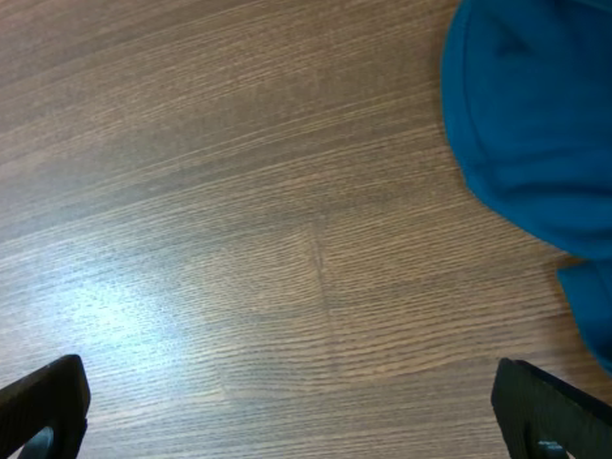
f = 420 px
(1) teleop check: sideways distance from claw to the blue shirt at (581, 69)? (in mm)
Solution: Right by 153 millimetres
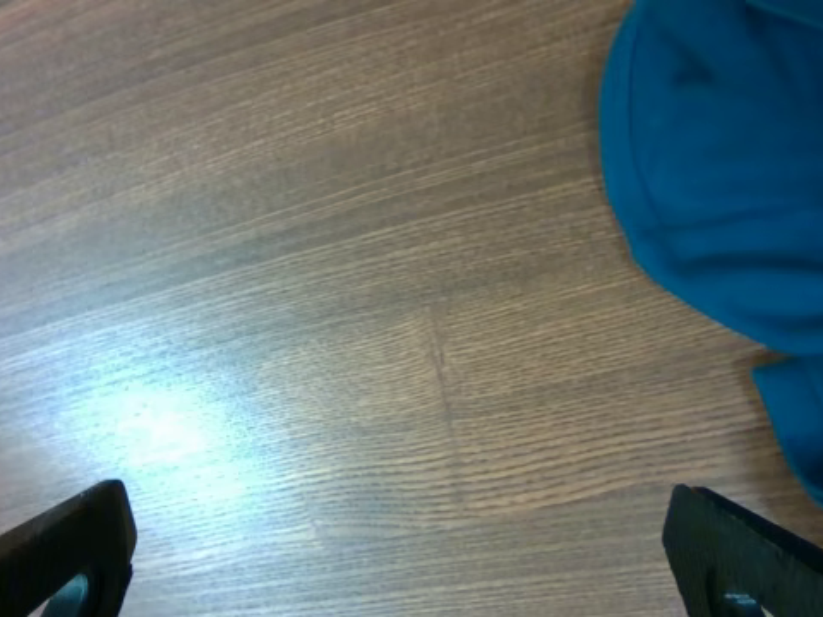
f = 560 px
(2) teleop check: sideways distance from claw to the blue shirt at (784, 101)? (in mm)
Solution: Right by 154 millimetres
